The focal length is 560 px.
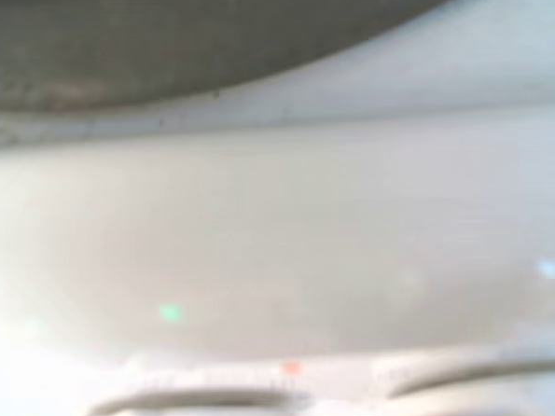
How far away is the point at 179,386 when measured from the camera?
108 millimetres

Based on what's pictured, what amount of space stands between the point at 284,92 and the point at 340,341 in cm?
4.2

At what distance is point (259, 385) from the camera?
11.3cm

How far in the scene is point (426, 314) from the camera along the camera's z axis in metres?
0.087

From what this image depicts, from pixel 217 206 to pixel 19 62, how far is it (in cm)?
3.3

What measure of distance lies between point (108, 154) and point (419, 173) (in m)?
0.041

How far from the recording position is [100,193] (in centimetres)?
7.4

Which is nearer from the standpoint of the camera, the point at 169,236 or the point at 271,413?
the point at 169,236

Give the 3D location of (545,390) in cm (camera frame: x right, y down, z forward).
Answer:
(5.3, 3.6, 11.0)

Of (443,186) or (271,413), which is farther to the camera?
(271,413)

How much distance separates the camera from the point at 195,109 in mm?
82

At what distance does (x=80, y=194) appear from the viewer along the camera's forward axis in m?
0.074

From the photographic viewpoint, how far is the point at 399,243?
3.02 inches

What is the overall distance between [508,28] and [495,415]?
73 mm

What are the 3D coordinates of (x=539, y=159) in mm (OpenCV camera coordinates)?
(35, -6, 75)

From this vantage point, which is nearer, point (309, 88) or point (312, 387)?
point (309, 88)

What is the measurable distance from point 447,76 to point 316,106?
0.063 ft

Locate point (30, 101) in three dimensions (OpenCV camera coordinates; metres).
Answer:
(-0.034, -0.015, 0.077)

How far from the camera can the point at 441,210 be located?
7.5 cm

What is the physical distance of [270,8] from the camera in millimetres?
74

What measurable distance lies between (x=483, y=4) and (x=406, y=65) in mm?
13
